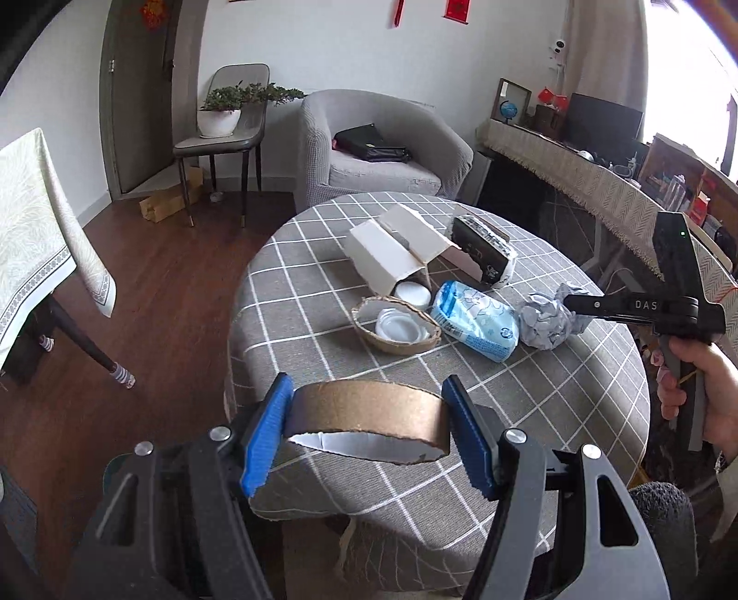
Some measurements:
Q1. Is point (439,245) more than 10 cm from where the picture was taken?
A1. yep

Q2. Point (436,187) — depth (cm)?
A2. 111.6

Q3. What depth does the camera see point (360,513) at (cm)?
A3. 11.9

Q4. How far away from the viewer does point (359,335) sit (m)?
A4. 0.207

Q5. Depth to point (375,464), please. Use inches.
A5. 5.5

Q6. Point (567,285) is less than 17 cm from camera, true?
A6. nope

